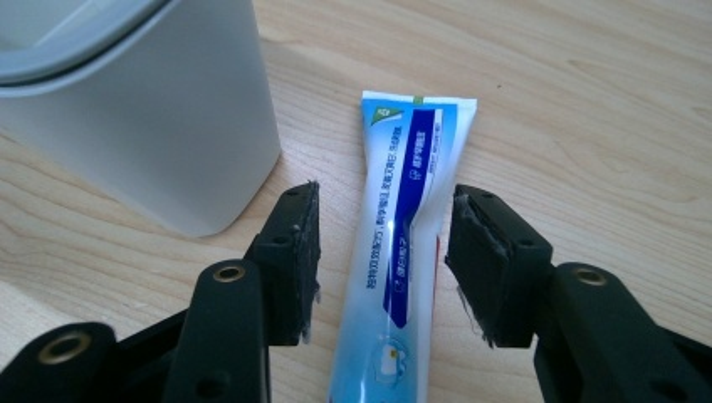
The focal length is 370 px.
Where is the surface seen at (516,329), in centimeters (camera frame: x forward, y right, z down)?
(7.7, 3.4, 2.7)

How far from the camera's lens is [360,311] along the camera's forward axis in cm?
13.1

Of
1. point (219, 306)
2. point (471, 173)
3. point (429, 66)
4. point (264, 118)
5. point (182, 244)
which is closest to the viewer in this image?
point (219, 306)

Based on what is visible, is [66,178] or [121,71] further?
[66,178]

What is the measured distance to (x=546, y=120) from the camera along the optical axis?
206 millimetres

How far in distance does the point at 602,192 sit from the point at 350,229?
135mm

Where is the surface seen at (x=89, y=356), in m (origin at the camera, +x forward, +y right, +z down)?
(0.053, -0.039, 0.023)

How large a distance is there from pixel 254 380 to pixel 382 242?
9.3cm

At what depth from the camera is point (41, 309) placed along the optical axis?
156mm

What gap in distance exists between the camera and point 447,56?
0.720 feet

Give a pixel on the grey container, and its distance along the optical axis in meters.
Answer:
[151,126], 0.095 meters

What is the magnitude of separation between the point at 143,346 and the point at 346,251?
0.374 ft

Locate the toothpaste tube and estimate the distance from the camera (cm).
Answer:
(412, 219), 14.6 cm

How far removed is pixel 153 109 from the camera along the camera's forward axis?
0.091 m

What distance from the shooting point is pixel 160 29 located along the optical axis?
78 millimetres

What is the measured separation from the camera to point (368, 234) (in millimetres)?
142

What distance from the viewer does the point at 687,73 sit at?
22.5 cm

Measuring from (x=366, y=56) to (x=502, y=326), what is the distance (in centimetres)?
18.1

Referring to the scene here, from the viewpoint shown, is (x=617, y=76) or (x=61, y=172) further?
(x=617, y=76)
